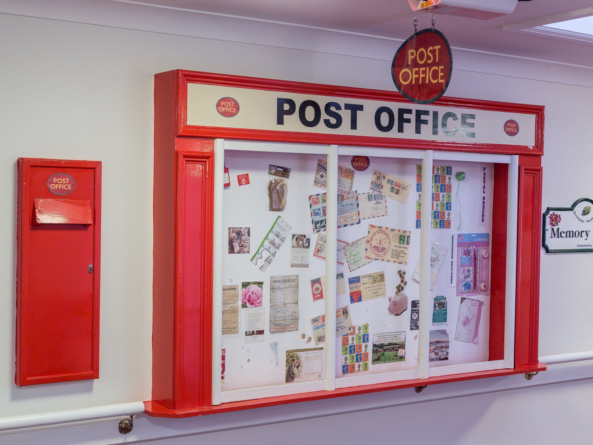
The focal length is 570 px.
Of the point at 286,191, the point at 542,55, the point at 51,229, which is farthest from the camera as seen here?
the point at 542,55

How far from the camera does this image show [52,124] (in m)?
2.71

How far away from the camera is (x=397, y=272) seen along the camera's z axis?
344cm

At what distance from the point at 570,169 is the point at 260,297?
2.44 metres

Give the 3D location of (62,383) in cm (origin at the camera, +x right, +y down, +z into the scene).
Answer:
(-112, 77, 274)

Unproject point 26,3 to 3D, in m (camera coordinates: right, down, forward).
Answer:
(-1.24, -1.00, 2.63)

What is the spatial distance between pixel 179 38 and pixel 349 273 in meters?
1.58

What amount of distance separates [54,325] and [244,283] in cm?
94

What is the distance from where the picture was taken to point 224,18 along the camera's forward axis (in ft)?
9.73

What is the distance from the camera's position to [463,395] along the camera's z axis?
3699mm

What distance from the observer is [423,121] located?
3.34 metres

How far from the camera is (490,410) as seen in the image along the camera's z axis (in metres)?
3.84

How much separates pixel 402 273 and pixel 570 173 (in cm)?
155

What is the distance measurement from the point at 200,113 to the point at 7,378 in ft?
5.01

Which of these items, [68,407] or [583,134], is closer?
[68,407]

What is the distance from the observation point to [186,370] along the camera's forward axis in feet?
9.24

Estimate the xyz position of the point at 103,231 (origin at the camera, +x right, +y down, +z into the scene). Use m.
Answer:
(-0.95, 0.04, 2.83)

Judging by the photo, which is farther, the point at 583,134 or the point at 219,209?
the point at 583,134

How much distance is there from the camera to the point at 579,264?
4034 millimetres

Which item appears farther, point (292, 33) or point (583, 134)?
point (583, 134)

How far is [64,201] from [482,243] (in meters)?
2.52

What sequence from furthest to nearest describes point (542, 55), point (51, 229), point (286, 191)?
1. point (542, 55)
2. point (286, 191)
3. point (51, 229)

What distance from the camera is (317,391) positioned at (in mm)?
3110
